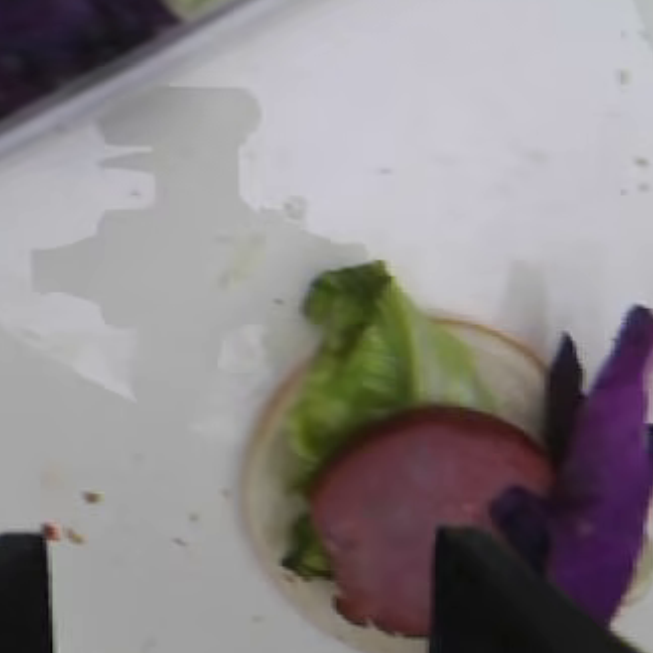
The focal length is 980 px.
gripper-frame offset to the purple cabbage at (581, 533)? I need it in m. 0.079 meters to the right / 0.046 meters down / 0.094 meters forward
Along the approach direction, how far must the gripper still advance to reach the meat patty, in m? about 0.105 meters
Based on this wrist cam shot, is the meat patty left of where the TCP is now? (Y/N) N
